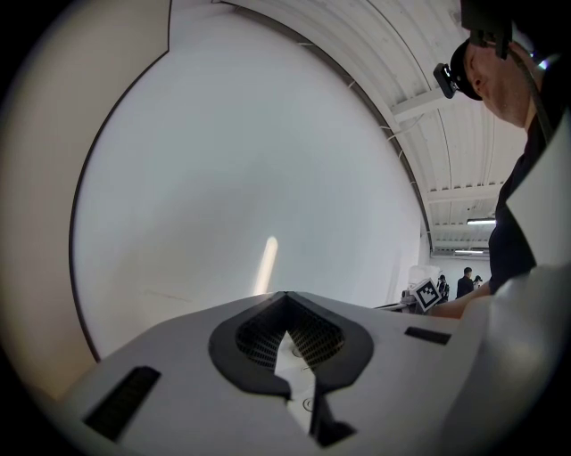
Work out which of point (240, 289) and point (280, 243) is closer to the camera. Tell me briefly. Going with point (240, 289).
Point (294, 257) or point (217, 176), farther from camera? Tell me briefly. My answer is point (294, 257).
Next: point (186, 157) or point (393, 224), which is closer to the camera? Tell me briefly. Point (186, 157) is the nearer one.
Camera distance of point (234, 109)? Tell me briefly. 14.8 inches.
